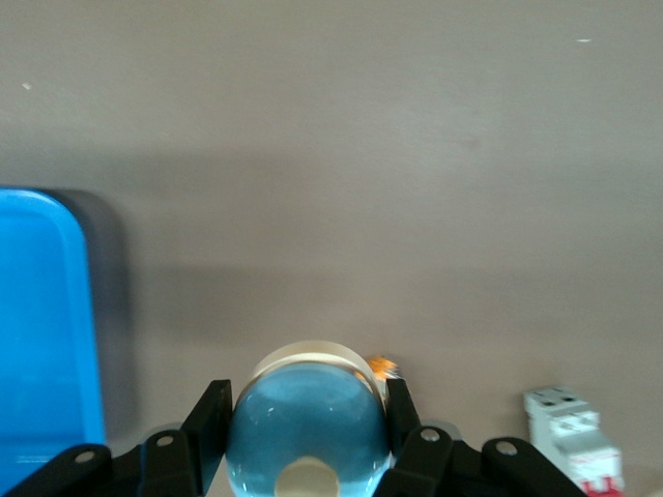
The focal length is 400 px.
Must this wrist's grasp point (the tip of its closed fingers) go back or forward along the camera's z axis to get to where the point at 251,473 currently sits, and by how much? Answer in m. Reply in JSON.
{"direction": "back", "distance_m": 0.038}

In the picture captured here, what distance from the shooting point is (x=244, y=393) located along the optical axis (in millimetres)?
139

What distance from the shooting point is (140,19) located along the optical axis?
275 millimetres

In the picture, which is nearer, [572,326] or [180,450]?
[180,450]

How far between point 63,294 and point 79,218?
0.205 ft

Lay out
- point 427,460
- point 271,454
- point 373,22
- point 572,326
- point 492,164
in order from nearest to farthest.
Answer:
point 427,460 → point 271,454 → point 373,22 → point 492,164 → point 572,326

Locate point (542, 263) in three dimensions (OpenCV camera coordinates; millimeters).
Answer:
(176, 11, 336)

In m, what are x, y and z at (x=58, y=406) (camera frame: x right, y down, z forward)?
(-0.234, 0.133, 0.338)

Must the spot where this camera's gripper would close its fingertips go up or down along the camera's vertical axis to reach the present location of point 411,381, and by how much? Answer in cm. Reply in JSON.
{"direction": "down", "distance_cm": 5.7}

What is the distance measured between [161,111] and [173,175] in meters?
0.05

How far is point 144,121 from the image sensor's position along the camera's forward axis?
0.953 ft

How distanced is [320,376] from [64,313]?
0.28 metres

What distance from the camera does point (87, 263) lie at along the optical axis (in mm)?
313

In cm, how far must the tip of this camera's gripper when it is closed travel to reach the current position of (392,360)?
19.9

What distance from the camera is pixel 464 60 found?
0.29 metres

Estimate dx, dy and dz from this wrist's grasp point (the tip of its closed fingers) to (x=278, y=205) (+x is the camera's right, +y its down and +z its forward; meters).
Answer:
(-0.032, -0.094, 0.147)

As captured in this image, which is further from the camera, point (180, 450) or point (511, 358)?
point (511, 358)

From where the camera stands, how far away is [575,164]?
1.040 ft

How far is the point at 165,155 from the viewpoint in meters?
0.30

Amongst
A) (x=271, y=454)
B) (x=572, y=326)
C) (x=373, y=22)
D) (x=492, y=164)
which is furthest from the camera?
(x=572, y=326)

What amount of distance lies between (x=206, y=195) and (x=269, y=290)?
3.54 inches

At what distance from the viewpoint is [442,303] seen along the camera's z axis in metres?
0.34

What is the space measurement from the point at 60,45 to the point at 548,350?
45.4 cm

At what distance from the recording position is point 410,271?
0.33 m

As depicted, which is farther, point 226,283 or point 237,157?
point 226,283

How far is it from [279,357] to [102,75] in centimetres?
25.6

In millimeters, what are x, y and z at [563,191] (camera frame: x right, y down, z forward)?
(185, -48, 322)
